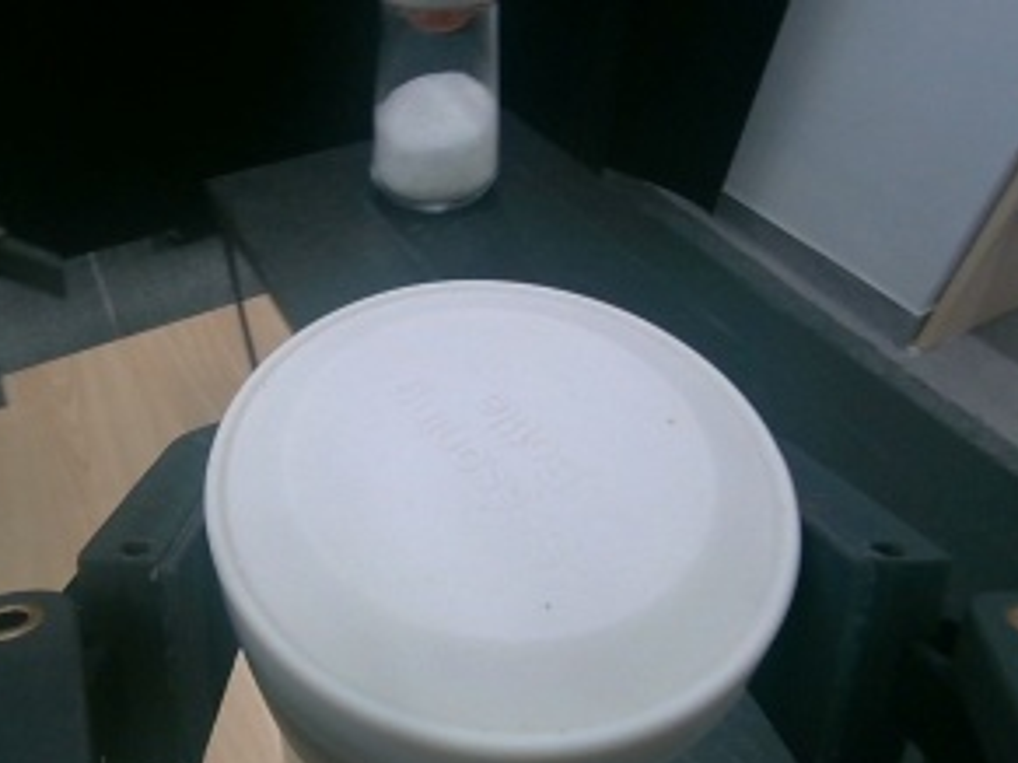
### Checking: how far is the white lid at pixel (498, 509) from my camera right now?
8 centimetres from the camera.

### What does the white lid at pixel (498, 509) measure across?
Looks like 6 centimetres.

